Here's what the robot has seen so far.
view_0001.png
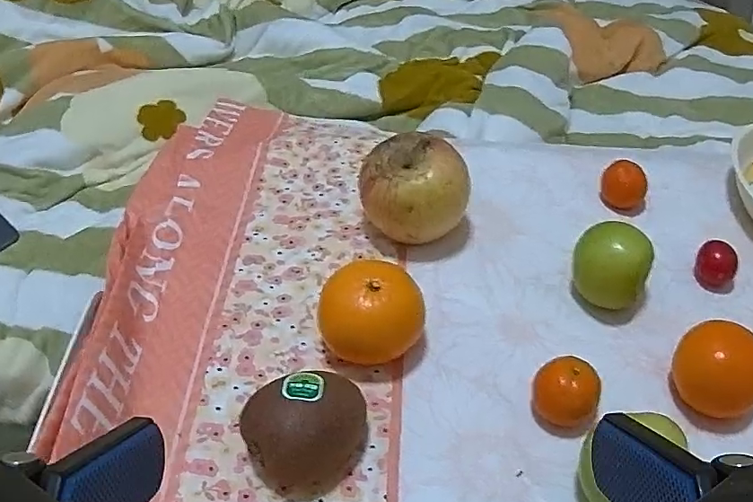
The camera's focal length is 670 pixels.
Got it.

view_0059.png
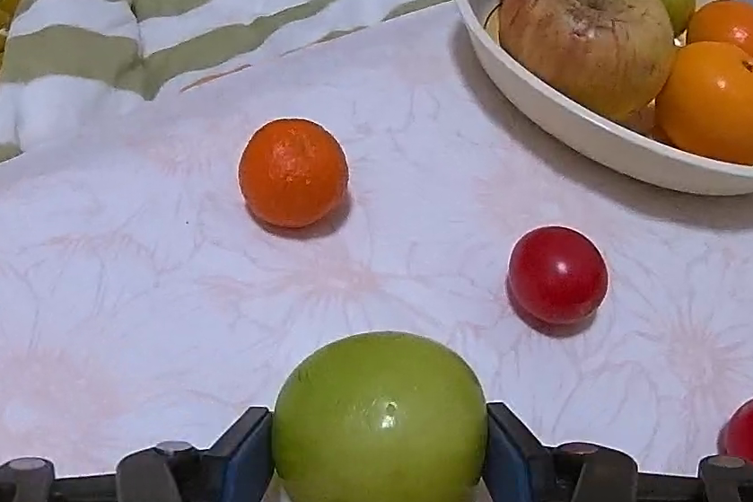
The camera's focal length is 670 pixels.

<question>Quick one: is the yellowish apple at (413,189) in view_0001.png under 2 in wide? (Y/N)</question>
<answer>N</answer>
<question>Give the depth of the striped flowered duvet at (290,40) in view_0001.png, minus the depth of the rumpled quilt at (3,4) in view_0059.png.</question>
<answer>16.5 in</answer>
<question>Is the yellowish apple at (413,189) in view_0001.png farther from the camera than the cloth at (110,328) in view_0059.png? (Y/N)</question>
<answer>Y</answer>
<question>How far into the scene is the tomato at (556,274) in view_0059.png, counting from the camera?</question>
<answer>roughly 7.9 in</answer>
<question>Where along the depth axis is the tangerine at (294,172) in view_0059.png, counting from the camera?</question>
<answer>roughly 8.2 in</answer>
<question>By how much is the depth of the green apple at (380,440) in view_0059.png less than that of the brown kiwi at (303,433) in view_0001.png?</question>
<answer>6.7 in</answer>
